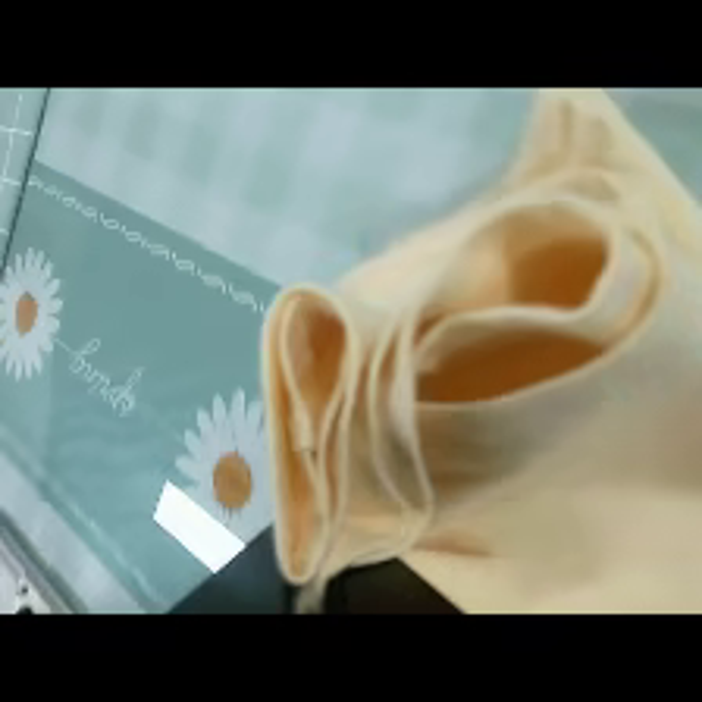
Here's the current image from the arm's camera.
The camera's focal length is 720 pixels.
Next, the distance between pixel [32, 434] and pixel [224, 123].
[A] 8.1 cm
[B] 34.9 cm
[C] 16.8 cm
B
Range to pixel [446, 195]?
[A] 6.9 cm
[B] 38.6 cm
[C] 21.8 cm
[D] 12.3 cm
B
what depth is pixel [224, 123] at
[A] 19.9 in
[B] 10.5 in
A
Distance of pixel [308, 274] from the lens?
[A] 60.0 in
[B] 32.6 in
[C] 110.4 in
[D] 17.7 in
D
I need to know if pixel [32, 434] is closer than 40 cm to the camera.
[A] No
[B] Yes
A
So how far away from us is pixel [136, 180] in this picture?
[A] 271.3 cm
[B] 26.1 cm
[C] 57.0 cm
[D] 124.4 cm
C
